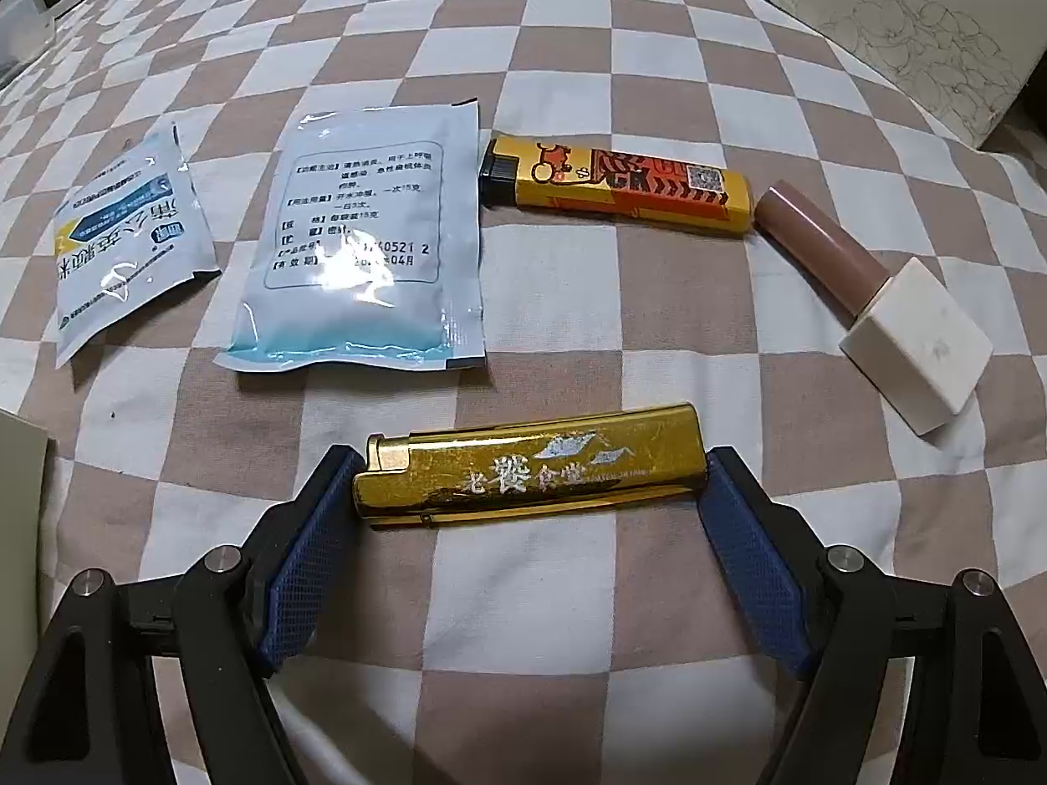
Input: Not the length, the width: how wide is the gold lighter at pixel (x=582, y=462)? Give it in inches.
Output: 0.8 in
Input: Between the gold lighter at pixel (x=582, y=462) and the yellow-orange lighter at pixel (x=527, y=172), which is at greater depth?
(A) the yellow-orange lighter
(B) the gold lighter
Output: (A) the yellow-orange lighter
